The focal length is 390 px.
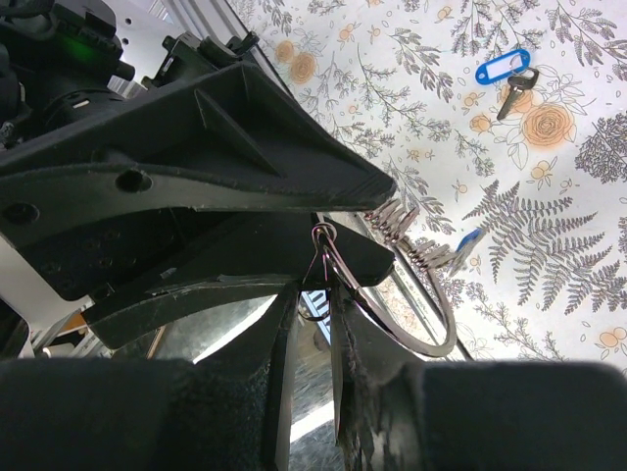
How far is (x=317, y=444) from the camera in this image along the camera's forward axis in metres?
0.466

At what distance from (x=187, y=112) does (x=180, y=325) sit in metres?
0.524

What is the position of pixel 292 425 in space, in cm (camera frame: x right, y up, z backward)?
(-3.1, -23.3, -48.0)

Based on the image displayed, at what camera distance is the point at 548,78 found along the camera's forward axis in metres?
0.347

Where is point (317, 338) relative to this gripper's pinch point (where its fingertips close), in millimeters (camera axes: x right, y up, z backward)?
(2, -101, -318)

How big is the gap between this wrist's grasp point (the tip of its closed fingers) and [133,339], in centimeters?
7.8

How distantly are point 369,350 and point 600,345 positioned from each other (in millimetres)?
343

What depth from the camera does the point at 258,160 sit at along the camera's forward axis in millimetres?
127

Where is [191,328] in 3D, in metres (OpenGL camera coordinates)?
(-0.192, -0.135, -0.585)

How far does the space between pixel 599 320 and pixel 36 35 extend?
443 mm

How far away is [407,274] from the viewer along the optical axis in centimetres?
41.3

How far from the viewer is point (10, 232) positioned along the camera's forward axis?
0.110 m

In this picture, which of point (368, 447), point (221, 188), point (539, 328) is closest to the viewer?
point (368, 447)

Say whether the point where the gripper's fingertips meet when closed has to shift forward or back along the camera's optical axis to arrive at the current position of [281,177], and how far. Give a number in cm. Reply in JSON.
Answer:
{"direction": "back", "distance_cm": 2.7}

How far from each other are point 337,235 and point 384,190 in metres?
0.045

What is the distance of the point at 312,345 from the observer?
0.471 m

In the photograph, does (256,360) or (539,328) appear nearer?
(256,360)

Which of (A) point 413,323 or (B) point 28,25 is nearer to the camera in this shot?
(B) point 28,25

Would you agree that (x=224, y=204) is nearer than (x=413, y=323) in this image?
Yes

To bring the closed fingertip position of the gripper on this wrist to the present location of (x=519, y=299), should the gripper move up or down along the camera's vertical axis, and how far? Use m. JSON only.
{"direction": "down", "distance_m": 0.037}

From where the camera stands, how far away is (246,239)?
16.3cm

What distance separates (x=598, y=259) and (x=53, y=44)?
419 mm

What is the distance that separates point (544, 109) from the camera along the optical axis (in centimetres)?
34.8

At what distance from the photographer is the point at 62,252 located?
134mm

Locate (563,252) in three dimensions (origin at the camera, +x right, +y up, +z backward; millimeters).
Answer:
(220, -11, -339)

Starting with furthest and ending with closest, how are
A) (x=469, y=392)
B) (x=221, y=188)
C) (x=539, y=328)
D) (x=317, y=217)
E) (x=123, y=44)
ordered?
1. (x=123, y=44)
2. (x=539, y=328)
3. (x=317, y=217)
4. (x=221, y=188)
5. (x=469, y=392)

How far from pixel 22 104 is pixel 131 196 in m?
0.109
